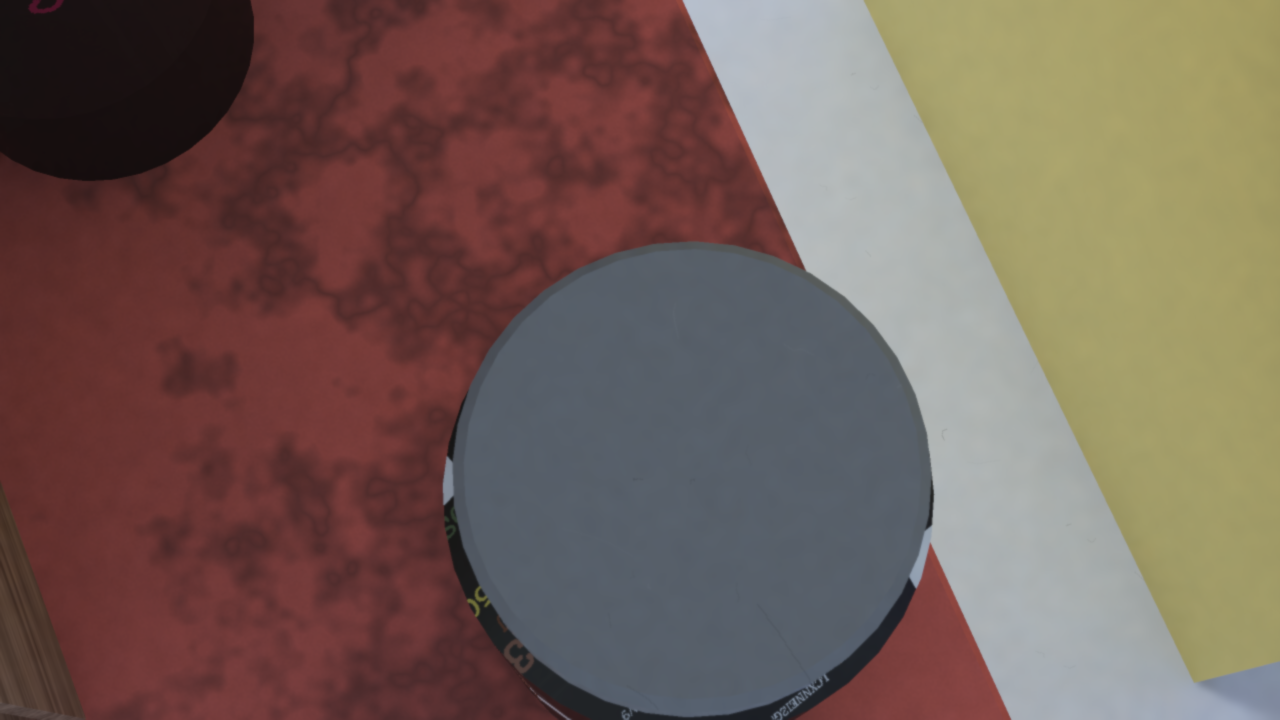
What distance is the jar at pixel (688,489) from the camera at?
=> Roughly 287 mm.
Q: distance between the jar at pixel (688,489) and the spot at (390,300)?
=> Roughly 165 mm.
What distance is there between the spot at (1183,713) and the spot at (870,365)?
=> Roughly 1057 mm.
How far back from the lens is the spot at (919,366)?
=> Roughly 1322 mm.
